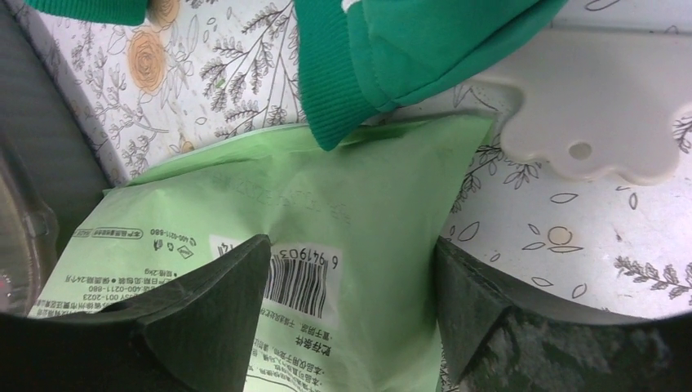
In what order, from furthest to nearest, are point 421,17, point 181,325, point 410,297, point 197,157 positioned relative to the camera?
1. point 197,157
2. point 410,297
3. point 421,17
4. point 181,325

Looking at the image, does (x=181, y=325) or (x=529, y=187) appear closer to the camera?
(x=181, y=325)

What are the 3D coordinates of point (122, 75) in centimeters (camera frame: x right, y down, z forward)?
(-15.5, -8.5, 24.0)

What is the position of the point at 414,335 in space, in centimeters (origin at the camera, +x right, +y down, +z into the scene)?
(2.3, 4.8, 12.6)

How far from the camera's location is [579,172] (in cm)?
11.9

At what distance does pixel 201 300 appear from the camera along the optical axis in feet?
0.277

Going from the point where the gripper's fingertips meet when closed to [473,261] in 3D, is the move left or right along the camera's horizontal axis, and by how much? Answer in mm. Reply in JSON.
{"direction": "right", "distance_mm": 39}

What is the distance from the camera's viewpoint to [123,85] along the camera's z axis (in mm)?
242

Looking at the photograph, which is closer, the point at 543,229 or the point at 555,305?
the point at 555,305

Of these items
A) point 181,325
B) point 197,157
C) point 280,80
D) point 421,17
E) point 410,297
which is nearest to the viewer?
point 181,325

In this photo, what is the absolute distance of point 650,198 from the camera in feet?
0.364

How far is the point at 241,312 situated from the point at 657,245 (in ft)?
0.446

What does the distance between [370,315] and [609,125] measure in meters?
0.099

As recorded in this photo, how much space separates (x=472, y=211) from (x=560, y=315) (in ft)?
0.249

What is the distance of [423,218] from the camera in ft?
0.408

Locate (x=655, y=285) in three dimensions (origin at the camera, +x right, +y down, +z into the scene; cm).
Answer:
(10.1, 2.8, 11.5)

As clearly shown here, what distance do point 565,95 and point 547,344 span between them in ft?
0.299

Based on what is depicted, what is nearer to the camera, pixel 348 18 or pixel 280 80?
pixel 348 18

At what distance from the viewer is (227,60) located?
0.189 metres

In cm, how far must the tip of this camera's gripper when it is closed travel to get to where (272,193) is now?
3.9

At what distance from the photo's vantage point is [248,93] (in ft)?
0.612

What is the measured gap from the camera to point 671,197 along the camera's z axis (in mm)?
109

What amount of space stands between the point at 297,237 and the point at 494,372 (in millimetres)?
78

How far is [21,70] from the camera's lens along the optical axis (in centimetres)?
26.4

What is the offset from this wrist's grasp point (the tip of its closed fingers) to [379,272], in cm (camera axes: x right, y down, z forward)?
(1.1, 0.6, -3.0)

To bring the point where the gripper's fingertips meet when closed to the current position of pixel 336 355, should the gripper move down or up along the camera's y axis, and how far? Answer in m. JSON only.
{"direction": "down", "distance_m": 0.037}

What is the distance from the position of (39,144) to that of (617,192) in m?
0.327
